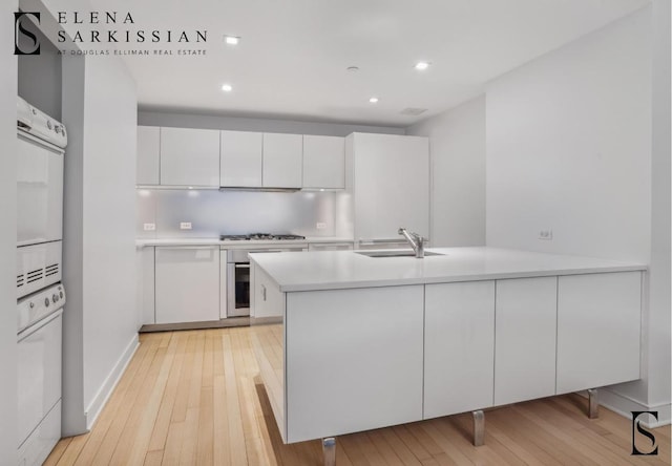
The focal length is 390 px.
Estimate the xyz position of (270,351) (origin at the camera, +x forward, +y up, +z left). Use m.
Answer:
(1.92, -0.58, 0.32)

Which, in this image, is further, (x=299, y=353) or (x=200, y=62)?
(x=200, y=62)

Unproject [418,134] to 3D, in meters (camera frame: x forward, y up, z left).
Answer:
(5.11, 1.27, -1.07)

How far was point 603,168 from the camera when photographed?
2.46 metres

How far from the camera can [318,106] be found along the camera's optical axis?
14.0 ft

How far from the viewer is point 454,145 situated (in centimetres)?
438

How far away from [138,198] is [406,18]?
3446mm

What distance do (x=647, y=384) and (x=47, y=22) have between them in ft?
11.8

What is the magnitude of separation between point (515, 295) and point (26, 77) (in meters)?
2.73

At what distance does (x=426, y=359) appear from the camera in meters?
1.81

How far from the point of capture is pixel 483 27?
2496 mm

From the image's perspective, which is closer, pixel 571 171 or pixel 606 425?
pixel 606 425

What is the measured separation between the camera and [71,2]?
197 centimetres

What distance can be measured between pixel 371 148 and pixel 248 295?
2168 mm

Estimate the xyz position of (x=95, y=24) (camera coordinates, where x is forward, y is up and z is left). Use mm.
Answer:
(2287, 1209, 1398)

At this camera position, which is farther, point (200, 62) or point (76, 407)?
point (200, 62)

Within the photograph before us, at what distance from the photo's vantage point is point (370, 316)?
171 cm

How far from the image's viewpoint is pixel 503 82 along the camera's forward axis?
10.8ft

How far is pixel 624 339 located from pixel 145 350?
11.6 feet

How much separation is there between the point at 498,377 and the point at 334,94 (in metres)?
2.95

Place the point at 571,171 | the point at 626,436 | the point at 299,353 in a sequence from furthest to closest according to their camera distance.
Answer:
1. the point at 571,171
2. the point at 626,436
3. the point at 299,353

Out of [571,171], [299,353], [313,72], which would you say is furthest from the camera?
[313,72]

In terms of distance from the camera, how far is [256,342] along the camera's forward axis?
2.41 m
